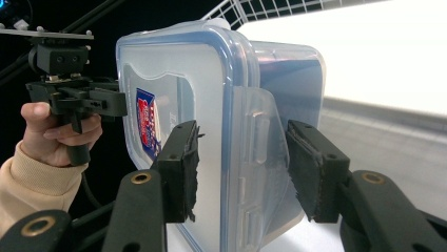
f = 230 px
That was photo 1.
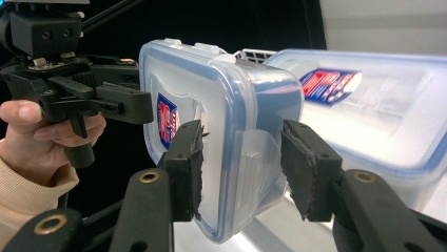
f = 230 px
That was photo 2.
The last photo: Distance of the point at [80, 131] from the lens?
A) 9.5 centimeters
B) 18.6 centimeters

B) 18.6 centimeters

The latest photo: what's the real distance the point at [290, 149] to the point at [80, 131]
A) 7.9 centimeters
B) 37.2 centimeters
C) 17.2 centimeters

C) 17.2 centimeters

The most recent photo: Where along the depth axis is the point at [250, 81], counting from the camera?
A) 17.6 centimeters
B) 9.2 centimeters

B) 9.2 centimeters

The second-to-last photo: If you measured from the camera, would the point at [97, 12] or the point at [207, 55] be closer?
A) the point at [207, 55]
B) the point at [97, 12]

A) the point at [207, 55]

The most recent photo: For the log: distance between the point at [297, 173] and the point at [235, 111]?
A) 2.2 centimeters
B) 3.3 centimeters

B) 3.3 centimeters

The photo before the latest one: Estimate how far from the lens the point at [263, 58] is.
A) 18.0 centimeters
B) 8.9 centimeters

B) 8.9 centimeters

